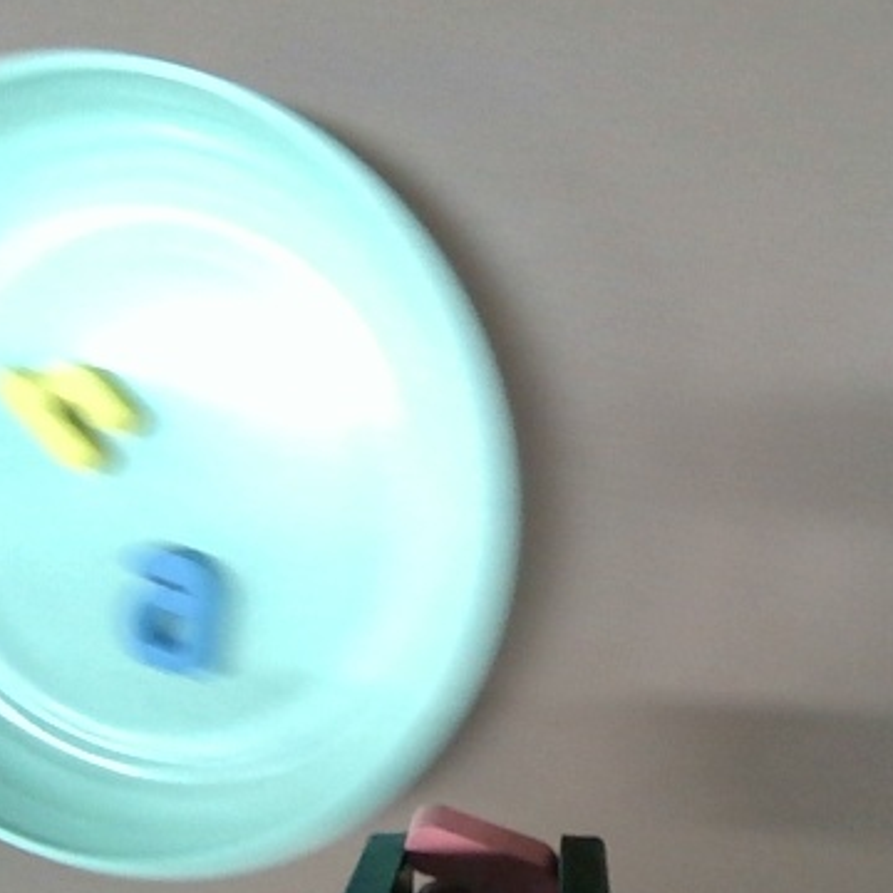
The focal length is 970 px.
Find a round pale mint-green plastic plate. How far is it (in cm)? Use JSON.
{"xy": [125, 217], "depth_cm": 23.8}
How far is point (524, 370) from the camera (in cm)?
23.7
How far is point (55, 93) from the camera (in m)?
0.221
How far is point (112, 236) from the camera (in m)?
0.240
